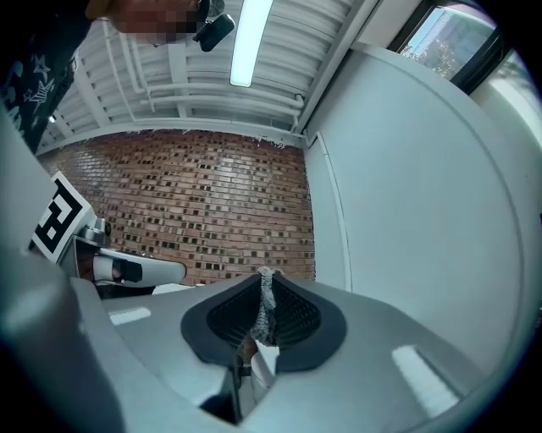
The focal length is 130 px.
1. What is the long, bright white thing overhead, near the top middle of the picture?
A ceiling light
2. camera to the spot at 352,197 distance pls
A rough figure will do.
about 76 centimeters
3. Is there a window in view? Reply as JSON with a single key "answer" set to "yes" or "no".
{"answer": "yes"}
4. Distance, the spot at 308,213 to the rough grey strip at 267,308? A rough figure will do.
about 120 centimeters
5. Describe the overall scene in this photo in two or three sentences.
A wide-angle camera looks across a pale grey surface in a room with white walls and a ridged white ceiling. Dark gripper parts are at the bottom, and some equipment is on the left. Part of a person shows at the upper left, and there is a window at the upper right.
6. What's the distance from my viewpoint to the spot at 163,219? A rough figure will do.
about 87 centimeters
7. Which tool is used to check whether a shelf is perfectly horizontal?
A spirit level
8. From the camera's point of view, which is nearer: the spot at 272,121 or the rough grey strip at 267,308?
the rough grey strip at 267,308
